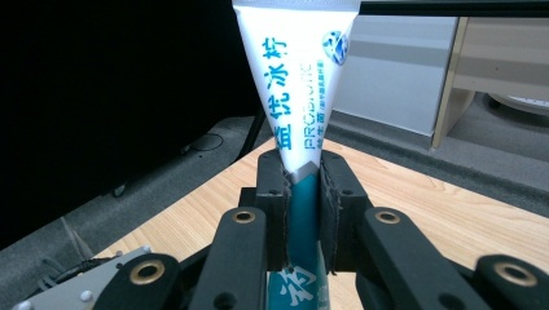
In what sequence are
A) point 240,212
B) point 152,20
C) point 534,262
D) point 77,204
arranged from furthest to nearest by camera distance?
point 77,204 → point 152,20 → point 534,262 → point 240,212

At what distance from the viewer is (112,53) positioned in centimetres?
108.4

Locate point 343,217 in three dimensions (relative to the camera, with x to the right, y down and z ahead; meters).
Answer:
(0.019, 0.017, 0.077)

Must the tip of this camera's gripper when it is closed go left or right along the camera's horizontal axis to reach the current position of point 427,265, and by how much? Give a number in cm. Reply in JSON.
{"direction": "right", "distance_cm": 2.1}

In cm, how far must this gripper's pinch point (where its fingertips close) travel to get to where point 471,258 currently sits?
29.1

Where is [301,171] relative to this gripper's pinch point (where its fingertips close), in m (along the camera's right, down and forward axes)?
(0.000, -0.003, -0.020)

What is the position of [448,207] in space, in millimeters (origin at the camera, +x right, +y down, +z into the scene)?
(222, 65, 353)

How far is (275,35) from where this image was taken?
0.081 m

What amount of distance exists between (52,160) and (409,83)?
1534 mm

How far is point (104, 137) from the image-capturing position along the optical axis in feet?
3.910

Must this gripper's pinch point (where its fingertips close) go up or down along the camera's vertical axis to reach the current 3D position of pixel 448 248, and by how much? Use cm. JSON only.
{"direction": "down", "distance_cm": 9.5}

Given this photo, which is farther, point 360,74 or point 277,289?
point 360,74

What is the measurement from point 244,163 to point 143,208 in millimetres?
1029

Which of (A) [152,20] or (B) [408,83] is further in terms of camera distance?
(B) [408,83]

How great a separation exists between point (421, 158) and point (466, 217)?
1.080 metres

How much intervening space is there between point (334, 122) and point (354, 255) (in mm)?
1619

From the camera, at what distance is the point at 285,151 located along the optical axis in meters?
0.091

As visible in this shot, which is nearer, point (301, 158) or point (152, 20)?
point (301, 158)

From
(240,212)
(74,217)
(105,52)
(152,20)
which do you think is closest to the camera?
(240,212)

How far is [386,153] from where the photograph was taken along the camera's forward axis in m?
1.378

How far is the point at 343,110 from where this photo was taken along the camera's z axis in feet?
5.189

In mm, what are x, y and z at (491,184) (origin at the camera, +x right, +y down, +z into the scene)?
(885, 115, 1131)

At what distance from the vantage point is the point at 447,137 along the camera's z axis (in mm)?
1389

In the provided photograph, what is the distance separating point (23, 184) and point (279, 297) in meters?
1.358

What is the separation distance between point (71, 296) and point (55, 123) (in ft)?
3.741

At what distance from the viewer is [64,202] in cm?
119.3

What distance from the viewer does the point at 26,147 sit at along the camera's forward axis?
3.335 ft
